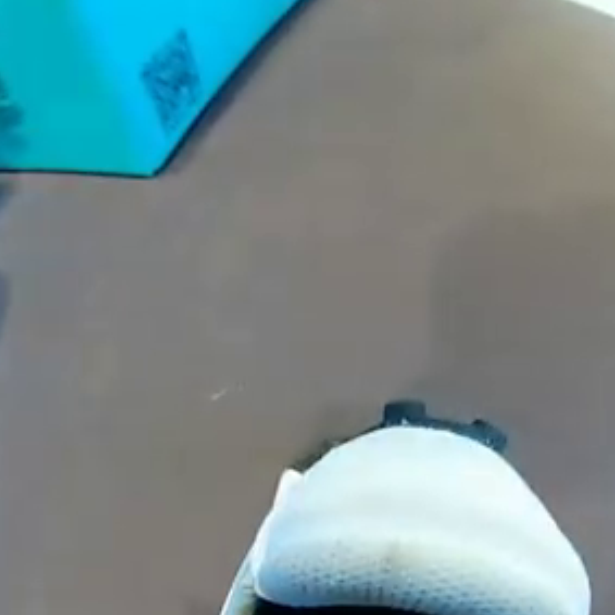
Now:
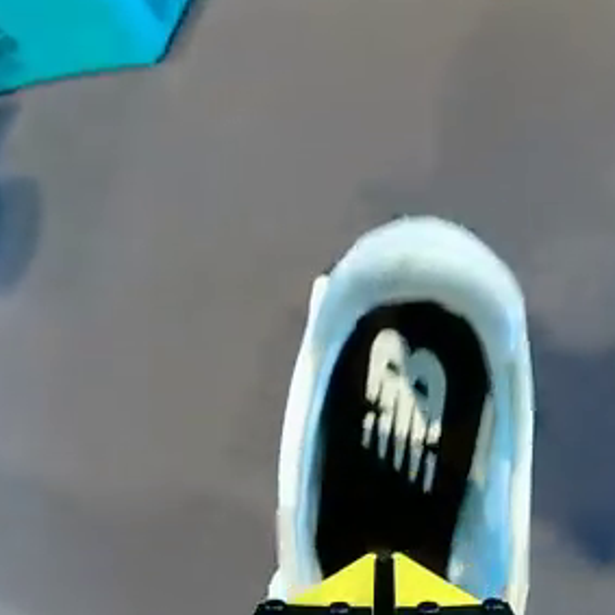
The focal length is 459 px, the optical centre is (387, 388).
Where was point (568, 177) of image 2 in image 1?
[595, 367]
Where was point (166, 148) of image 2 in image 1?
[143, 277]
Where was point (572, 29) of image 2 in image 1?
[603, 193]
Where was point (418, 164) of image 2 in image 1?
[424, 342]
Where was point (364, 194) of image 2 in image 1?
[355, 373]
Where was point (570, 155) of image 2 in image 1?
[598, 341]
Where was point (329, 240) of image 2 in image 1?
[307, 424]
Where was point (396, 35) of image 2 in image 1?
[415, 187]
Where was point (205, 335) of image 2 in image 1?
[146, 510]
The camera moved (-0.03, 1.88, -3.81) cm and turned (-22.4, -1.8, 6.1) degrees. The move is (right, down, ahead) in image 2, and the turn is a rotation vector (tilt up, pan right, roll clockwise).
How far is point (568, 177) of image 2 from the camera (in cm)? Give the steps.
Same point in image 1: (595, 367)
Lens distortion: too large to triangulate
Depth ≈ 20.3 cm
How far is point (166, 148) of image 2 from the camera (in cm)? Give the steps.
Same point in image 1: (143, 277)
Lens distortion: too large to triangulate
Depth ≈ 19.8 cm
